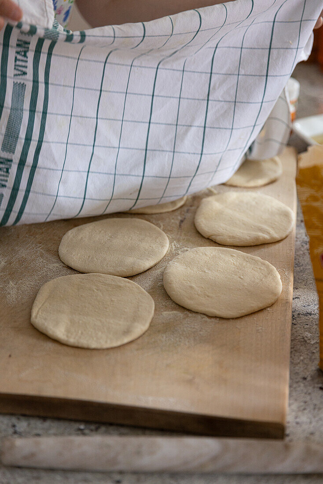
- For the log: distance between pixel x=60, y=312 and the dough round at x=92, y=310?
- ~3.6 cm
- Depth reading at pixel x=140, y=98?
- ~81.5 cm
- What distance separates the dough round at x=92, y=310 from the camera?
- ~71.4 cm
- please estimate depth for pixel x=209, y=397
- ~63.4 cm
